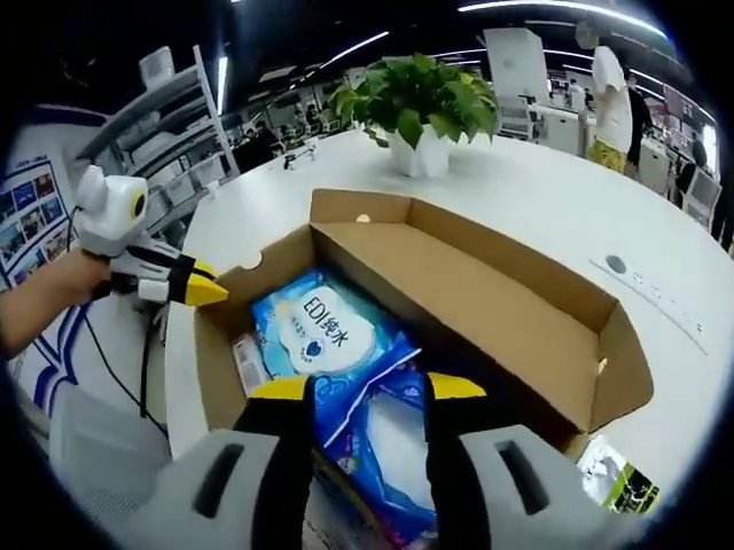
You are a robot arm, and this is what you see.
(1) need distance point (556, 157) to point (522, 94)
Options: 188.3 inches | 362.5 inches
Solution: 188.3 inches
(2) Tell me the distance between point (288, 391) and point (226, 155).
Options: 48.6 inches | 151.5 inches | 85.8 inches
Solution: 85.8 inches
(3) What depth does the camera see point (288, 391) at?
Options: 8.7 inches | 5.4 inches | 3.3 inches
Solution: 3.3 inches
